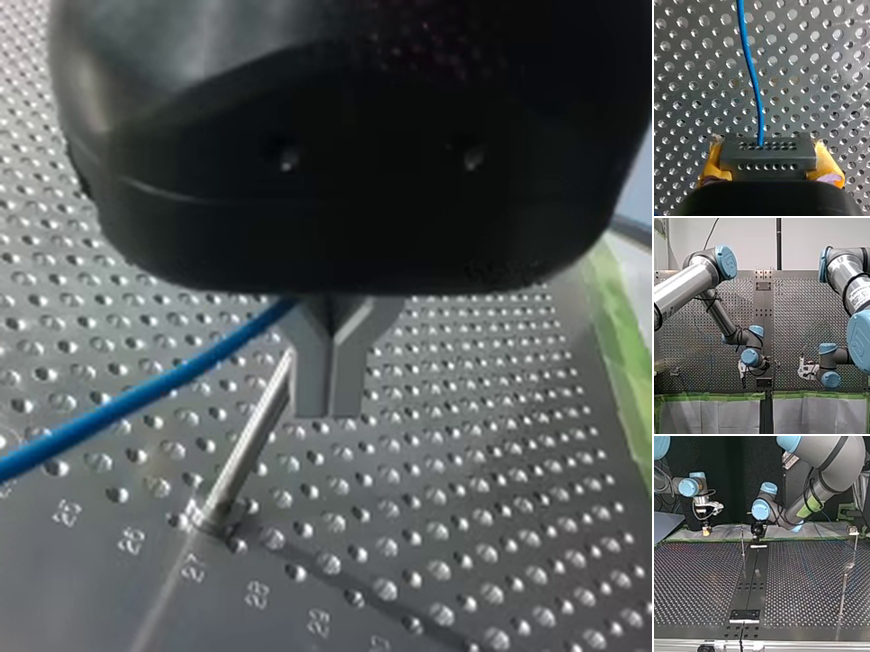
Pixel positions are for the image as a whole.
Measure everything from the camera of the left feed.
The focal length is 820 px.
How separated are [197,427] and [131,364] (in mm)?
36

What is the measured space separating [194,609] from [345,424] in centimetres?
12.6

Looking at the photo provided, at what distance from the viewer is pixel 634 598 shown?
0.32 meters

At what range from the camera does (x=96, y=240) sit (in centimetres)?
36.8

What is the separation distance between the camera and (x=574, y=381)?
47.4cm

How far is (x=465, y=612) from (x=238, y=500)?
3.29 inches

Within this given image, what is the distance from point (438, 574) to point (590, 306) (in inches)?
14.20

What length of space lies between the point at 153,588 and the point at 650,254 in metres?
0.72

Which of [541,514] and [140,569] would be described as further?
[541,514]

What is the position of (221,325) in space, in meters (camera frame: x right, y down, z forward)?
(-0.045, -0.001, 0.356)

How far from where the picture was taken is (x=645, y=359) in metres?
0.56

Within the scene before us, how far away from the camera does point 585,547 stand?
34.1 centimetres

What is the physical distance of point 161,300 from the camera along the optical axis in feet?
1.16

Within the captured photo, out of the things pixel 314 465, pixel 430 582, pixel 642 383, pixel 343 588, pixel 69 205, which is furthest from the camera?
pixel 642 383

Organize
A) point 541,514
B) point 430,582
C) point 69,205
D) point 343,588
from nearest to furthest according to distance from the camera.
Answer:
point 343,588
point 430,582
point 541,514
point 69,205

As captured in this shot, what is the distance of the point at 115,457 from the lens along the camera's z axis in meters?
0.26

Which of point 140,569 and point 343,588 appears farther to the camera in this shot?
point 343,588

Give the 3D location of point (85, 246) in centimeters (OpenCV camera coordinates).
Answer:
(-10.6, -3.5, 35.9)

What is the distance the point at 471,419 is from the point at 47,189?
22.8cm

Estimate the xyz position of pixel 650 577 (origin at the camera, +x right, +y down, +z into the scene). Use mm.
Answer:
(131, 102, 342)

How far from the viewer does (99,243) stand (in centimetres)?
36.8

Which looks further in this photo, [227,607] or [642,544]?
[642,544]

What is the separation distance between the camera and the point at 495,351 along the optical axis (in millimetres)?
460
